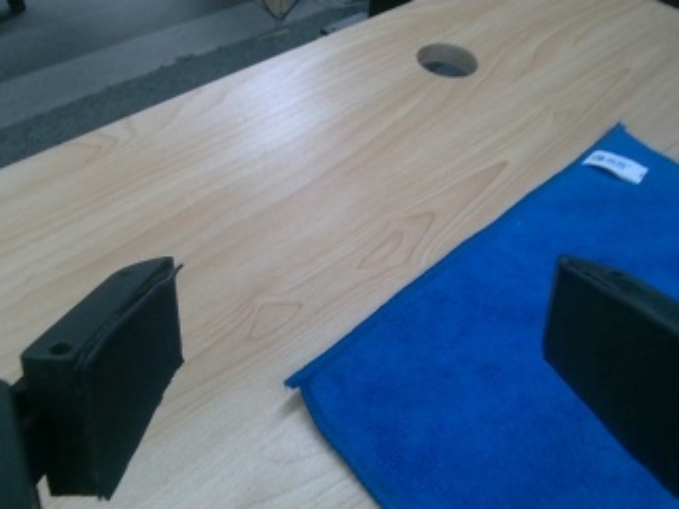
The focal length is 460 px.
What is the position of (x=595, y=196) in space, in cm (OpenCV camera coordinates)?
(15.7, -3.6, 29.3)

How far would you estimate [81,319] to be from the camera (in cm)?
6.9

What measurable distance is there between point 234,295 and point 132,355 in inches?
6.21

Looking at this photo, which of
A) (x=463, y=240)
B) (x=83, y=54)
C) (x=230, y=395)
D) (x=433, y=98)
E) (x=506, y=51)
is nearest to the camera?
(x=230, y=395)

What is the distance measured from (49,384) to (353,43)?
37.6cm

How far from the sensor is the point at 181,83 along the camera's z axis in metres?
1.281

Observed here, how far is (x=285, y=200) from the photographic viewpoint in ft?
0.891

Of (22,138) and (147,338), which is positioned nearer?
(147,338)

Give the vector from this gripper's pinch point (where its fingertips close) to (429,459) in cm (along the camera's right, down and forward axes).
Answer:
(3.4, 7.7, 7.9)

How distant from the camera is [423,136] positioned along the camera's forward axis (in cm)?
31.6

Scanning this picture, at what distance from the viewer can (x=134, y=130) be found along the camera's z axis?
0.975 ft

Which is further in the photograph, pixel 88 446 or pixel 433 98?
pixel 433 98

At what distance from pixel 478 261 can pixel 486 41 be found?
239 millimetres

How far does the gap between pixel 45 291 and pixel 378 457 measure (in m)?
0.179

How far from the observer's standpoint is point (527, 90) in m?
0.358

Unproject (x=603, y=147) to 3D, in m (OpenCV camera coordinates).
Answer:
(0.178, -0.073, 0.321)

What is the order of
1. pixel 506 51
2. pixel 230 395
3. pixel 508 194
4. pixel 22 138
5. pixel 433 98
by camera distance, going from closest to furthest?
pixel 230 395 → pixel 508 194 → pixel 433 98 → pixel 506 51 → pixel 22 138

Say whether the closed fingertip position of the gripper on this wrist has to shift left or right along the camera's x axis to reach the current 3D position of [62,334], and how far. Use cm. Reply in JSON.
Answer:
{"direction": "left", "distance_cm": 4.4}

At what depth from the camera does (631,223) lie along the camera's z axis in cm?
28.1

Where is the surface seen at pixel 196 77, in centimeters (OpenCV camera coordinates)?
(-41.5, -51.1, 130.3)

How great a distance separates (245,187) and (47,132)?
1.123m

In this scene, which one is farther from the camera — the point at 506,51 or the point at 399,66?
the point at 506,51

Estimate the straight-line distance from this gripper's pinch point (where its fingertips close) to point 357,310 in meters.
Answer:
0.120

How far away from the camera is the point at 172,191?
26.8 centimetres

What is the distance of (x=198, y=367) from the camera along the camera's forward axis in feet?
0.679

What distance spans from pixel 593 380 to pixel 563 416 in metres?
0.140

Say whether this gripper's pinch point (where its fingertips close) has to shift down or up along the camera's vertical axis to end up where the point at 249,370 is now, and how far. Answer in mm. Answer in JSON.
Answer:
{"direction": "down", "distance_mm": 46}
